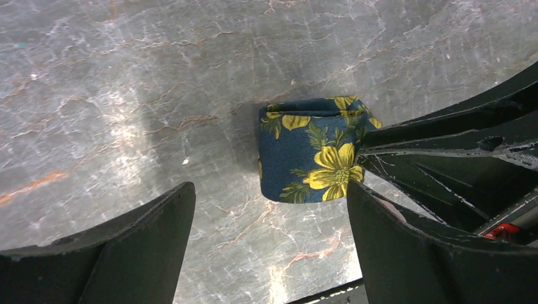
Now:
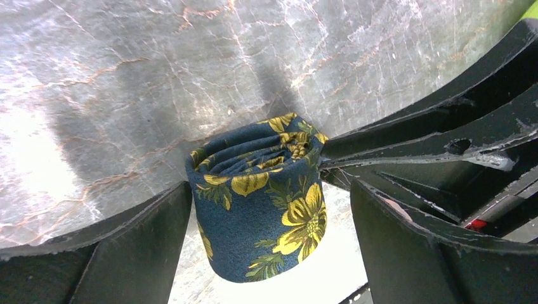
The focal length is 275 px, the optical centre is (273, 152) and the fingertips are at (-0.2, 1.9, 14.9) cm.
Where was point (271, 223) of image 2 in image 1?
[305, 157]
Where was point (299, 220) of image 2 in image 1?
[329, 164]
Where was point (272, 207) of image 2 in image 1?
[308, 144]
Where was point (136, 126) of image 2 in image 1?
[222, 82]
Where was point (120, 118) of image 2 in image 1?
[213, 74]
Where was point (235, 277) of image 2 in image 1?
[272, 196]
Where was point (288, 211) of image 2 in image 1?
[321, 152]
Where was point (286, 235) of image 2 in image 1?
[316, 172]
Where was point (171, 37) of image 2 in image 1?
[258, 18]
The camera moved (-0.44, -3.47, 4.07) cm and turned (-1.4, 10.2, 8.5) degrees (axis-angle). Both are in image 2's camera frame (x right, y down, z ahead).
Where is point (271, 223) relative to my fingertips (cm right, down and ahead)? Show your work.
Same point in image 1: (305, 157)
Lens distortion: small
Without the rotation = (305, 157) rotated by (1.4, -10.2, -8.5) degrees = (256, 149)
Disparity in y = 149 - 223 = -74 px
Pixels from centre = 149 - 152 = -3 px
Depth = (focal length * move down - pixels from centre * move ahead) / disparity = (275 * (-3.47) - (-3) * 4.07) / (-74) = (-954.25 - (-12.21)) / (-74) = -942.04 / (-74) = 12.7 cm
Right of the camera = (x - centre x) * depth / focal length = (271 - 273) * 12.7 / 275 = -0.1 cm
Down from the camera = (y - centre y) * depth / focal length = (223 - 152) * 12.7 / 275 = 3.3 cm
From the fingertips = (right, down, depth) - fingertips = (-0.1, 3.3, 12.7) - (-0.2, 1.9, 14.9) = (0.1, 1.4, -2.2) cm
Between the fingers? maybe
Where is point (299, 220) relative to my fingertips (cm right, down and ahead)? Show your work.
Same point in image 1: (329, 164)
Lens distortion: small
Without the rotation = (329, 164) rotated by (1.4, -10.2, -8.5) degrees = (280, 152)
Disparity in y = 152 - 220 = -68 px
Pixels from centre = 152 - 152 = 0 px
Depth = (focal length * move down - pixels from centre * move ahead) / disparity = (275 * (-3.47) - 0 * 4.07) / (-68) = (-954.25 - 0) / (-68) = -954.25 / (-68) = 14.0 cm
Right of the camera = (x - centre x) * depth / focal length = (299 - 273) * 14.0 / 275 = 1.3 cm
Down from the camera = (y - centre y) * depth / focal length = (220 - 152) * 14.0 / 275 = 3.5 cm
From the fingertips = (right, down, depth) - fingertips = (1.3, 3.5, 14.0) - (-0.2, 1.9, 14.9) = (1.5, 1.6, -0.9) cm
Between the fingers? yes
